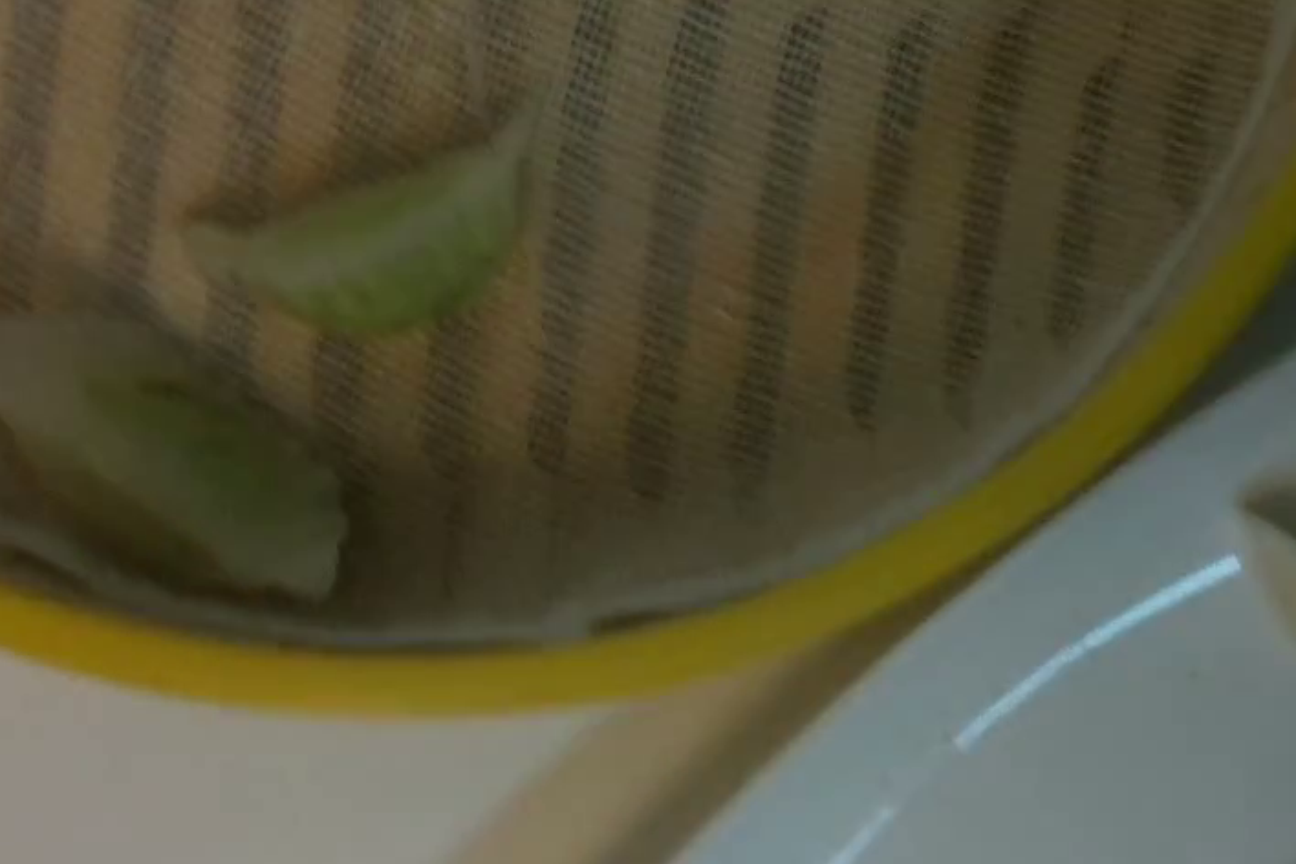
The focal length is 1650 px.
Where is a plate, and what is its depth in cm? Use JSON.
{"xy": [1049, 813], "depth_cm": 25.8}
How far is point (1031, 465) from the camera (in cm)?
20.1
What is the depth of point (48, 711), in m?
0.24
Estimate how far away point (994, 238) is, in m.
0.24
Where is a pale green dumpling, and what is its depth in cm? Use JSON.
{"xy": [171, 465], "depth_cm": 21.0}
